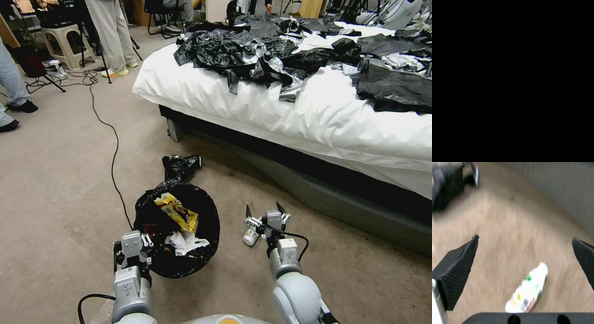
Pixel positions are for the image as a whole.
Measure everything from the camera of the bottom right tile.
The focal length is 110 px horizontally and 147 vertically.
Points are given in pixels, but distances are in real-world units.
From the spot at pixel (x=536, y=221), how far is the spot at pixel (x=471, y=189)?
Around 12.7 inches
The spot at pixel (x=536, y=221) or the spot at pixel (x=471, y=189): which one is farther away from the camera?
The spot at pixel (x=471, y=189)
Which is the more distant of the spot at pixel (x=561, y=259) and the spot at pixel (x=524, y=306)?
The spot at pixel (x=561, y=259)
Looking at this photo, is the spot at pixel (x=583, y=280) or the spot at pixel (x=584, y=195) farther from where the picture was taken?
The spot at pixel (x=584, y=195)
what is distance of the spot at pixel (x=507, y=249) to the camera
Around 13.6 inches
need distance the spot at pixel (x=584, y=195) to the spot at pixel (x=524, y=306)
Around 12.8 inches
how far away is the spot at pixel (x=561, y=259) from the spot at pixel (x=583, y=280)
Around 2.8 inches
